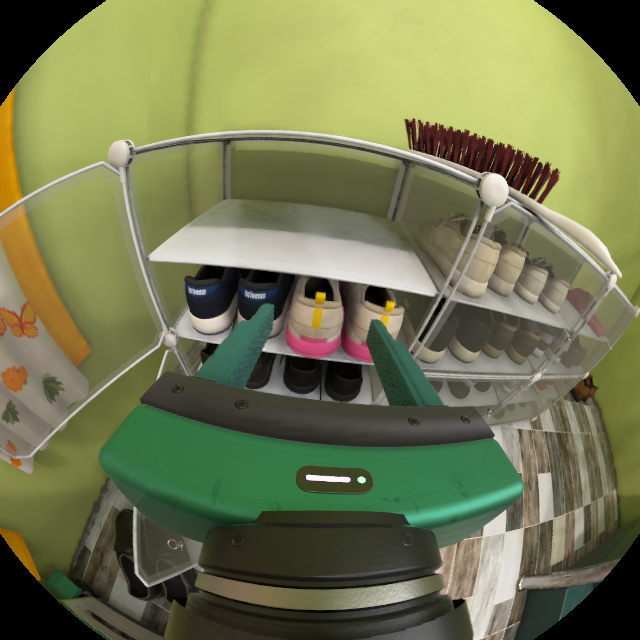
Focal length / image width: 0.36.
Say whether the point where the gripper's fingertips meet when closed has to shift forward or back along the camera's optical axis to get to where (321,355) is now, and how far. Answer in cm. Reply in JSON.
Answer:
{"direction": "forward", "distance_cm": 17.0}

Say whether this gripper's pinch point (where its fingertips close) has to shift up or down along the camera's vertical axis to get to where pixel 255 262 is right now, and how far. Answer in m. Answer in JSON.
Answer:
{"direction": "up", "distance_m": 0.077}

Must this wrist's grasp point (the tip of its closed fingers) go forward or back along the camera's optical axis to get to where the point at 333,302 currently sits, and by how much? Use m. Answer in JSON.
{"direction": "forward", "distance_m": 0.115}

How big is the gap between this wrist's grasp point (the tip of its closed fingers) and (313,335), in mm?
138

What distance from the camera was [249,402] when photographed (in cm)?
7.0

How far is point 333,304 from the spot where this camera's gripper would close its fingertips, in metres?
0.117

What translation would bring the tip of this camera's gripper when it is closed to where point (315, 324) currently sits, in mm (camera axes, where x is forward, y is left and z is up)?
(121, 8, -3)

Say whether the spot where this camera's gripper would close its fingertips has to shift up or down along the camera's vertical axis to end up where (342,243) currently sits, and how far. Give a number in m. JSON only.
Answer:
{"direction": "up", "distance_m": 0.126}

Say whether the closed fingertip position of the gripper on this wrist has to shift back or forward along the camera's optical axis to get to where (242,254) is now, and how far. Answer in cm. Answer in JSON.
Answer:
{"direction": "forward", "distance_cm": 8.4}

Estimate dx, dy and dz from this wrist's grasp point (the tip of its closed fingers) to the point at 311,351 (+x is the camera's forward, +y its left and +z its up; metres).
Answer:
(0.160, 0.015, -0.047)

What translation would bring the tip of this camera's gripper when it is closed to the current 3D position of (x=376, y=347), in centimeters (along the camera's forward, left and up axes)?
(-3.3, -4.2, -1.8)

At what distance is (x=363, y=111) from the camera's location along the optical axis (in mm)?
364

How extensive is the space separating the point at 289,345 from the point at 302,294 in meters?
0.093

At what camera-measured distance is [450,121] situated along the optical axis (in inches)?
13.53

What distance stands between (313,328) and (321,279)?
214 mm

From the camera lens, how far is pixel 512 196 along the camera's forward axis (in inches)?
7.24

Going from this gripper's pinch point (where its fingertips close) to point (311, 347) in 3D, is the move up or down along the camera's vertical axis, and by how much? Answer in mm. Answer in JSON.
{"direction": "down", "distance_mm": 40}

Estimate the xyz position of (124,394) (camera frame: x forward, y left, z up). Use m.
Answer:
(0.440, 0.521, -0.199)

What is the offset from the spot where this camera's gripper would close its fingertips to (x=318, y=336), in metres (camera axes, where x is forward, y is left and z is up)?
(0.138, 0.004, -0.021)
